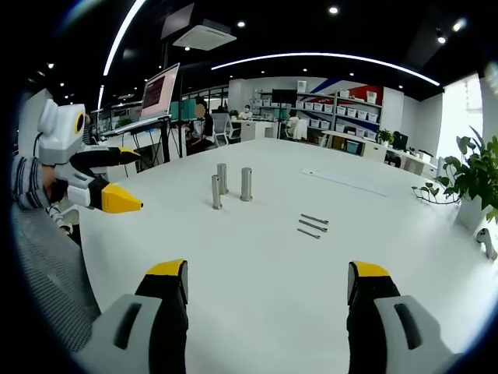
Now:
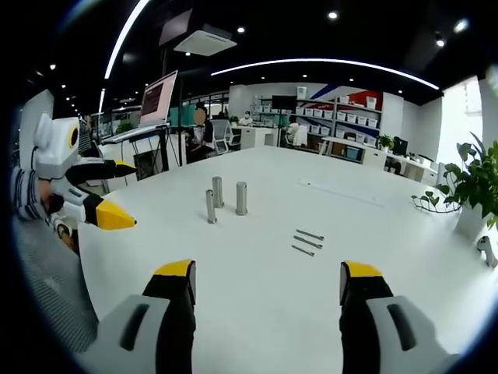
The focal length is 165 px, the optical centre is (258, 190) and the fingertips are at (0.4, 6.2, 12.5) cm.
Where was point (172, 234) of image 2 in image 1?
[177, 220]
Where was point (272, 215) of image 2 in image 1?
[277, 201]
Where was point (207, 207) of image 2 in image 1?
[213, 193]
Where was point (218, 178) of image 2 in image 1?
[223, 165]
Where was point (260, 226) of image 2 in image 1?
[264, 212]
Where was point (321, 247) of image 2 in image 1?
[326, 230]
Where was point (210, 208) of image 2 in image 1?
[216, 193]
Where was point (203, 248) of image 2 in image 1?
[208, 233]
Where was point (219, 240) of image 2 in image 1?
[224, 226]
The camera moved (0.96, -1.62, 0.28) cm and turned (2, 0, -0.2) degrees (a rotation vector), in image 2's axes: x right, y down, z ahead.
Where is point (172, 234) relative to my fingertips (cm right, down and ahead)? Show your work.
Match in image 1: (177, 220)
Lens distortion: too large to triangulate
Depth by eye ≈ 25.3 cm
Right of the camera ≈ -15.1 cm
Down from the camera ≈ 7.6 cm
From the fingertips = (right, down, depth) − fingertips = (-15.1, 7.6, 25.3) − (0.4, 6.2, 12.5) = (-15.5, 1.4, 12.8) cm
Between the fingers? no
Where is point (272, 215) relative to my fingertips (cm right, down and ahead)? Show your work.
Match in image 1: (277, 201)
Lens distortion: small
Corrected for the turn = (277, 201) rotated by (-2, 0, 0.2) degrees = (277, 207)
Disparity in y = 207 − 215 = -8 px, too small to triangulate
Depth by eye ≈ 33.3 cm
Right of the camera = (x − centre x) × depth ÷ focal length = (272 − 258) × 33.3 ÷ 165 = 2.8 cm
Down from the camera = (y − centre y) × depth ÷ focal length = (215 − 190) × 33.3 ÷ 165 = 5.0 cm
From the fingertips = (right, down, depth) − fingertips = (2.8, 5.0, 33.3) − (0.4, 6.2, 12.5) = (2.4, -1.2, 20.8) cm
Between the fingers? no
